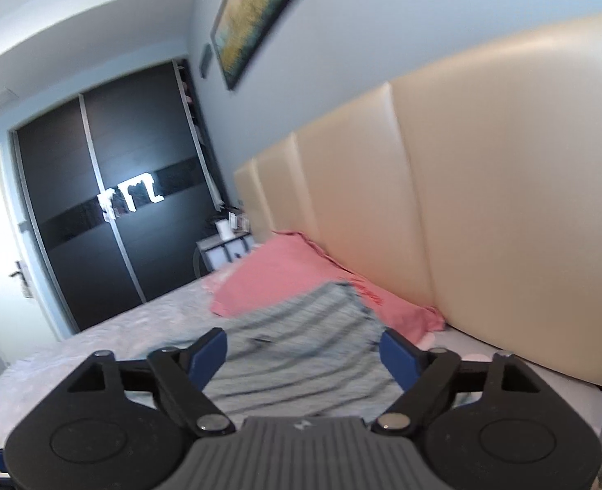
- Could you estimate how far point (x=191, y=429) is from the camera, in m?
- 0.054 meters
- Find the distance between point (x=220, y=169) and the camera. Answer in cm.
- 251.8 centimeters
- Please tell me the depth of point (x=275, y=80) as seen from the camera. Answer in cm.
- 108.4 centimeters
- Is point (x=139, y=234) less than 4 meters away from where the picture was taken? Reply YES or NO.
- YES
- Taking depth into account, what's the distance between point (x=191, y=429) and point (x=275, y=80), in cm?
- 123.8 centimeters
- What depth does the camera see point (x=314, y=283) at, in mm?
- 760 millimeters
